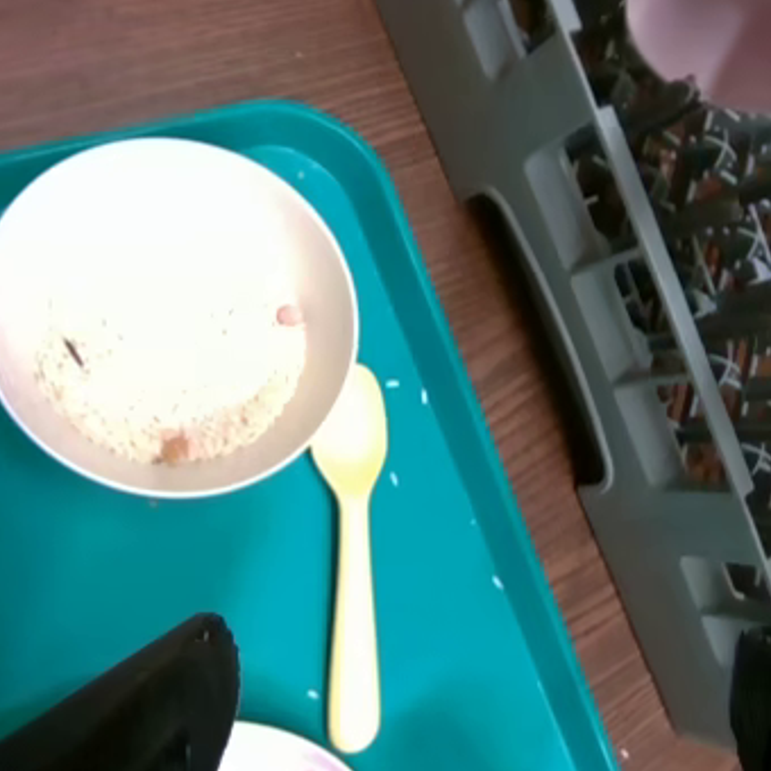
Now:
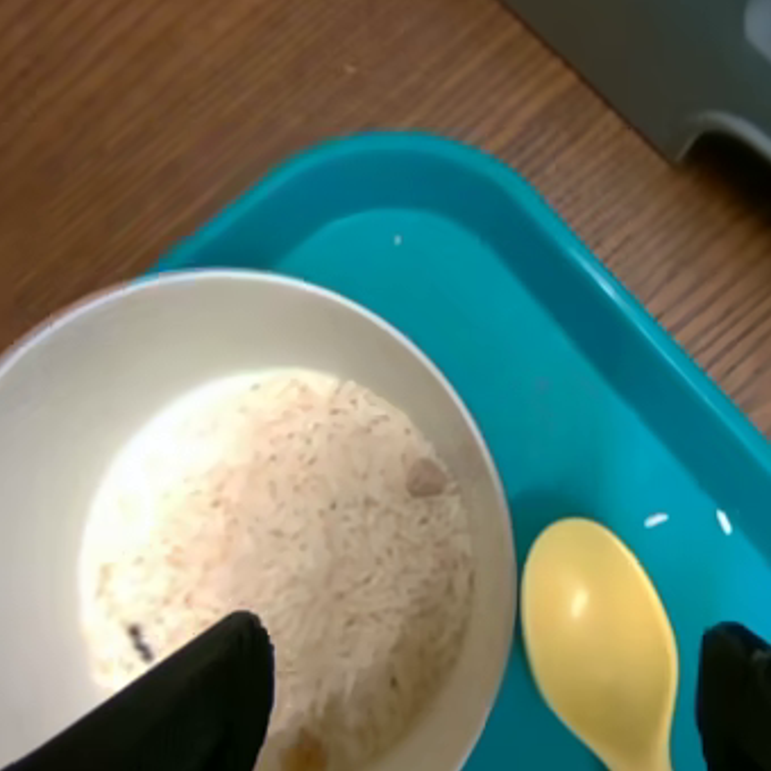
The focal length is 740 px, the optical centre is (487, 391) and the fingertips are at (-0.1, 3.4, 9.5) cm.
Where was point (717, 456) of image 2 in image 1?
[433, 361]
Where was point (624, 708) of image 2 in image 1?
[355, 470]
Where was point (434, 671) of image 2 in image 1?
[267, 421]
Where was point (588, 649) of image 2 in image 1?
[346, 435]
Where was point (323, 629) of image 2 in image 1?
[210, 377]
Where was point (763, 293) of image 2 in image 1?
[476, 290]
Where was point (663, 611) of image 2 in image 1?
[385, 430]
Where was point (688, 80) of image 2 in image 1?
[487, 165]
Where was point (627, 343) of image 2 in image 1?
[409, 286]
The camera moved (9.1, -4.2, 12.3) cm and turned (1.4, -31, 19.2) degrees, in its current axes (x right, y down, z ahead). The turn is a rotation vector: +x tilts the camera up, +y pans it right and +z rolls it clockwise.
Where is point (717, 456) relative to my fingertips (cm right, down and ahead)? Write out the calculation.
Same point in image 1: (433, 361)
Lens distortion: small
Without the rotation = (433, 361) rotated by (-1.4, 31, -19.2) degrees = (847, 325)
Disparity in y = 325 - 456 = -131 px
Pixels from centre = 325 - 391 = -66 px
Depth = (focal length * move down - pixels from centre * move ahead) / disparity = (740 * (-4.2) - (-66) * 12.3) / (-131) = (-3108 - (-811.8)) / (-131) = -2296.2 / (-131) = 17.5 cm
Right of the camera = (x - centre x) * depth / focal length = (717 - 487) * 17.5 / 740 = 5.4 cm
Down from the camera = (y - centre y) * depth / focal length = (456 - 391) * 17.5 / 740 = 1.5 cm
Offset = (right, down, depth) - fingertips = (5.4, 1.5, 17.5) - (-0.1, 3.4, 9.5) = (5.5, -1.9, 8.0) cm
Between the fingers? no
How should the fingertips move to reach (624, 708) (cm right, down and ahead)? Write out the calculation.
Same point in image 1: (355, 470)
Lens distortion: small
Without the rotation = (355, 470) rotated by (-1.4, 31, -19.2) degrees = (802, 465)
Disparity in y = 465 - 708 = -243 px
Pixels from centre = 465 - 391 = 74 px
Depth = (focal length * move down - pixels from centre * move ahead) / disparity = (740 * (-4.2) - 74 * 12.3) / (-243) = (-3108 - 910.2) / (-243) = -4018.2 / (-243) = 16.5 cm
Right of the camera = (x - centre x) * depth / focal length = (624 - 487) * 16.5 / 740 = 3.1 cm
Down from the camera = (y - centre y) * depth / focal length = (708 - 391) * 16.5 / 740 = 7.1 cm
Offset = (right, down, depth) - fingertips = (3.1, 7.1, 16.5) - (-0.1, 3.4, 9.5) = (3.2, 3.7, 7.0) cm
Between the fingers? no
